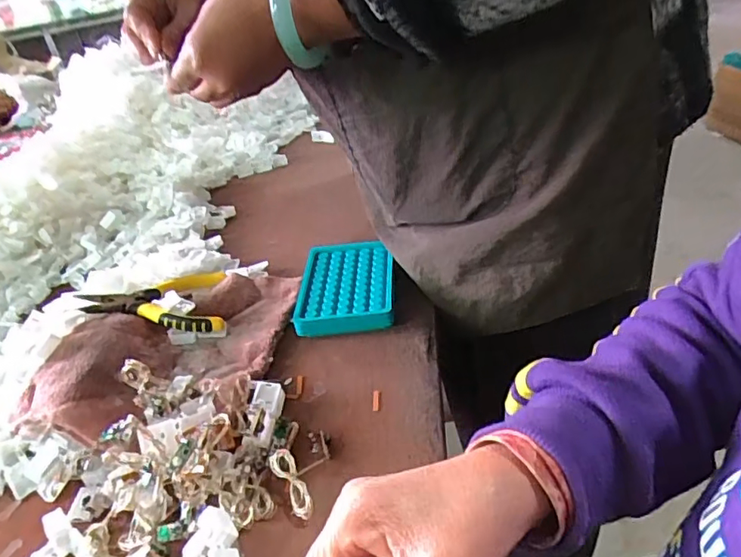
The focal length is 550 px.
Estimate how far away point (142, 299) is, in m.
0.553
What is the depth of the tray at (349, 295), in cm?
57.0
